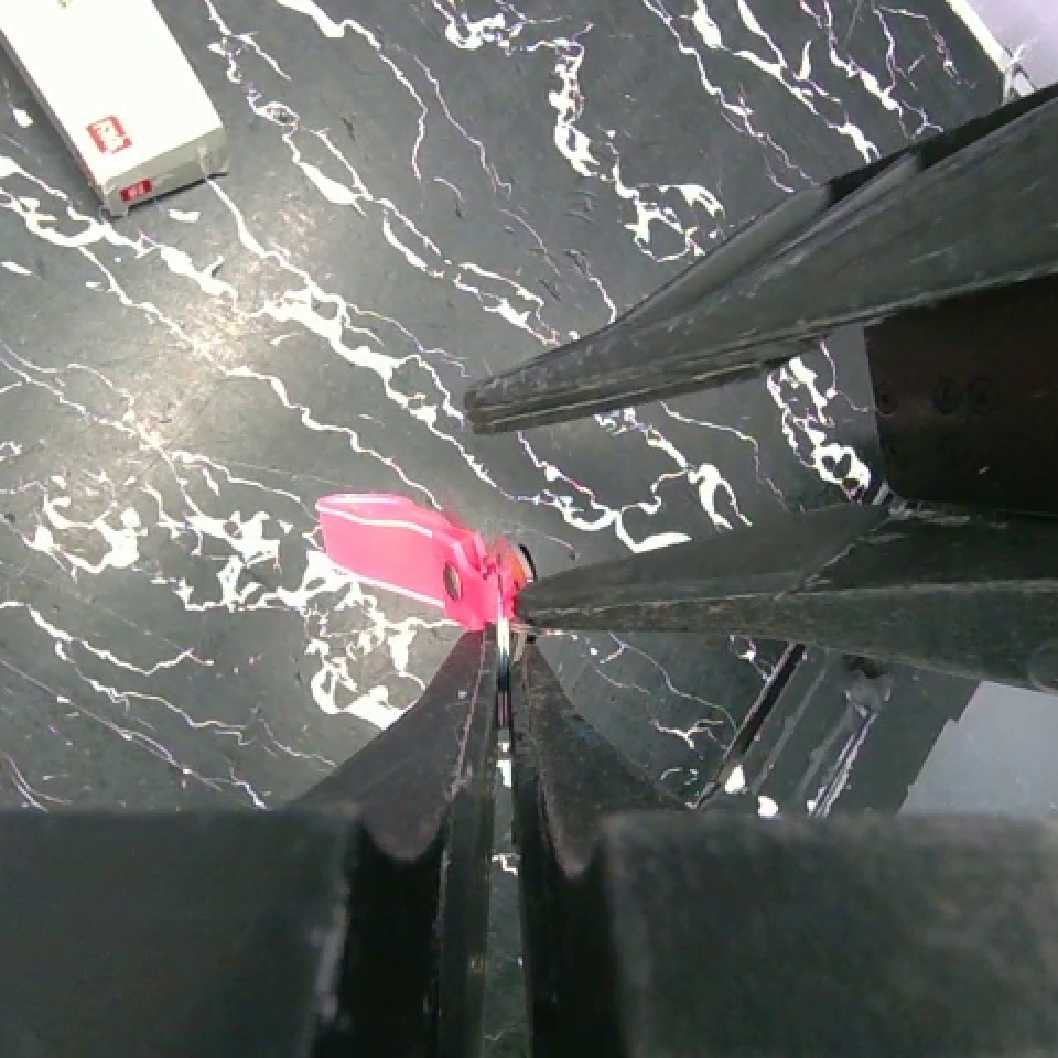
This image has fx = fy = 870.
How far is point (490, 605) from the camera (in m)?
0.157
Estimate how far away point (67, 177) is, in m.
0.344
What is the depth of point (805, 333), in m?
0.111
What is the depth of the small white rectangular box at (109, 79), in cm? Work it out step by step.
Actual size ≈ 5.5 cm
Edge pixels: (48, 118), (174, 40)
Size in pixels = √((174 - 48)² + (118 - 40)²) = 148 px
Distance from the camera = focal length × actual size / size in pixels = 870 × 5.5 / 148 = 32.3 cm
